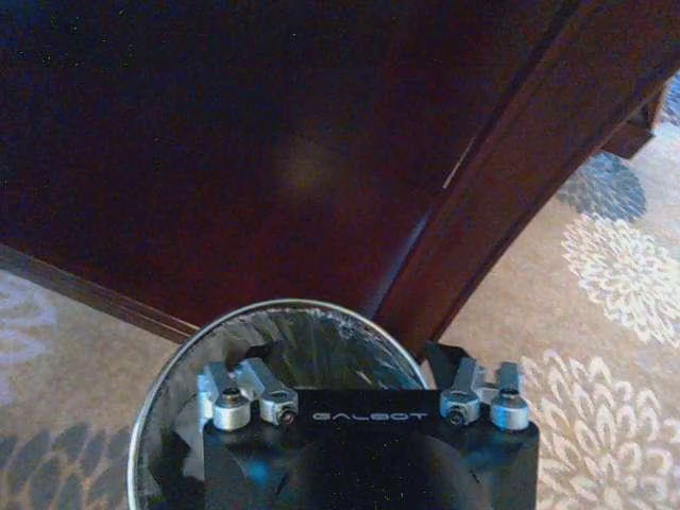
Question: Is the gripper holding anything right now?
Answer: No, its jaws are apart and nothing is visible between them.

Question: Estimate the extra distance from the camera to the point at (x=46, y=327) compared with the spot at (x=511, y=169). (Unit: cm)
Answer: The point at (x=46, y=327) is farther by 24.9 centimetres.

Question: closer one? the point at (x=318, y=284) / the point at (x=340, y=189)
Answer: The point at (x=318, y=284) sits closer.

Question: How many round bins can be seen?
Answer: One.

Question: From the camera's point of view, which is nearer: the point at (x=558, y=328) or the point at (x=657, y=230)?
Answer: The closer one is the point at (x=558, y=328).

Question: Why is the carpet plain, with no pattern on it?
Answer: It isn't plain; it has a floral pattern.

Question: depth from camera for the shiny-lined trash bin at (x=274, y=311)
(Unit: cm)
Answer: About 36.3 centimetres from the camera.

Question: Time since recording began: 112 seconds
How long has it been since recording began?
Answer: 112 seconds.

